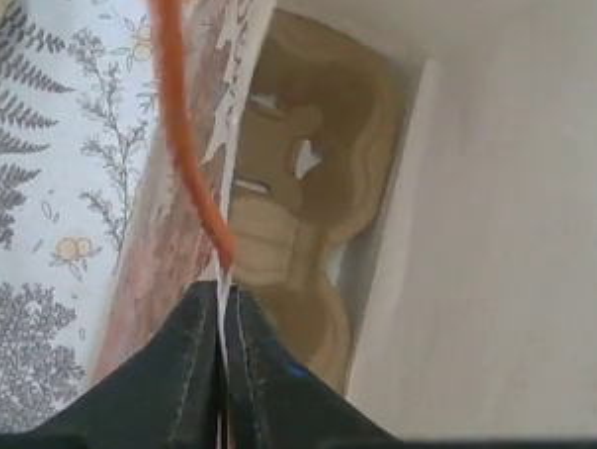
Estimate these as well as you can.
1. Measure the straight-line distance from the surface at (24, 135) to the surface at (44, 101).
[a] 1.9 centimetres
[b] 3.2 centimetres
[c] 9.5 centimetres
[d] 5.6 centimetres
[a]
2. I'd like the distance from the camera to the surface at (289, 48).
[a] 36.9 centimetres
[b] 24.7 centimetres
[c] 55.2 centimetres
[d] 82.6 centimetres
[a]
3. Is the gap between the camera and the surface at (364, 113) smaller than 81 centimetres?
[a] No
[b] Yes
[b]
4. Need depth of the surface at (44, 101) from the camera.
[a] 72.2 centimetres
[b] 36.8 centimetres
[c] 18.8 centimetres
[b]
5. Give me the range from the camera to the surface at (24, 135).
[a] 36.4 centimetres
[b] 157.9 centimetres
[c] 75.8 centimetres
[a]
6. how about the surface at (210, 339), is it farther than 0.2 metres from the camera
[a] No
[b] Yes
[a]
